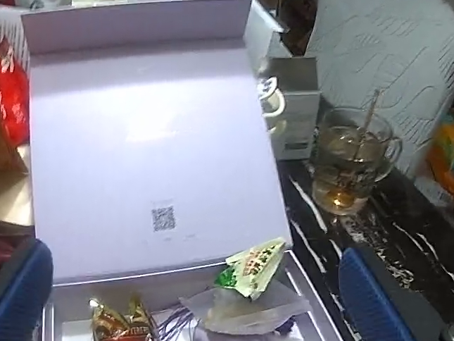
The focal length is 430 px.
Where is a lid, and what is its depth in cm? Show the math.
Position in the image: (152, 163)
Endpoints: (134, 1), (167, 270)
Apparent size = √((167 - 134)² + (270 - 1)²) = 271 px
True size ≈ 24.4 cm
Distance from the camera = focal length × true size / apparent size = 430 × 24.4 / 271 = 38.7 cm
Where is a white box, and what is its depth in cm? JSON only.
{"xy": [144, 106], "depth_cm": 40.2}
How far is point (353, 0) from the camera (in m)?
0.855
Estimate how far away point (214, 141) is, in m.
0.397
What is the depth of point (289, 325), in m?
0.356
